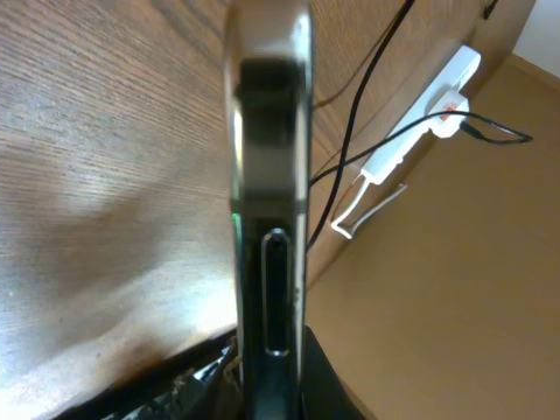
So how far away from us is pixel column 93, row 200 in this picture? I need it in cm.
About 18.2 cm
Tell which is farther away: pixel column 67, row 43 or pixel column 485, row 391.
Pixel column 485, row 391
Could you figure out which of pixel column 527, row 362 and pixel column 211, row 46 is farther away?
Pixel column 527, row 362
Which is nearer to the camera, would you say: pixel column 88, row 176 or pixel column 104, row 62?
Pixel column 104, row 62
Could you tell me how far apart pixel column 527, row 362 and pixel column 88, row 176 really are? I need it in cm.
About 87.2 cm
